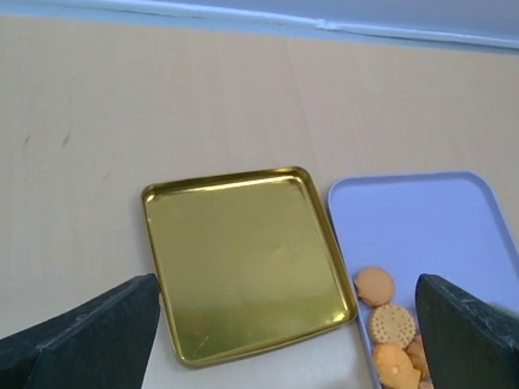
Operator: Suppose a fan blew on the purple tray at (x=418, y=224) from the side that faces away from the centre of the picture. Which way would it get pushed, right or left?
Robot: Left
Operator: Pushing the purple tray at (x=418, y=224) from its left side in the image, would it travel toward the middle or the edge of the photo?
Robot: The edge
